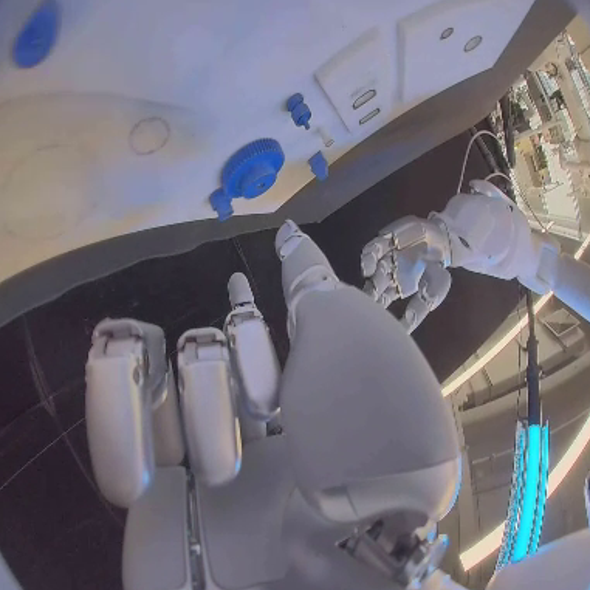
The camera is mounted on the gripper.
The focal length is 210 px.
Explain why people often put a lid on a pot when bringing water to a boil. A lid traps heat and steam, so the water boils sooner and uses less energy.
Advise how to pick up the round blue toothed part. Grip it gently by opposite sides of its rim and lift it straight up, without knocking the small parts nearby.
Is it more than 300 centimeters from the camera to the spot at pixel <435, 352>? No
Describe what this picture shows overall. Two pale robot hands are near a white surface with several blue parts on it, including a round toothed one, with a bright blue light strip off to the side.
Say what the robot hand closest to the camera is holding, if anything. Nothing, as far as can be seen.
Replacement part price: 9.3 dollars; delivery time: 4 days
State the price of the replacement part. 9.3 dollars
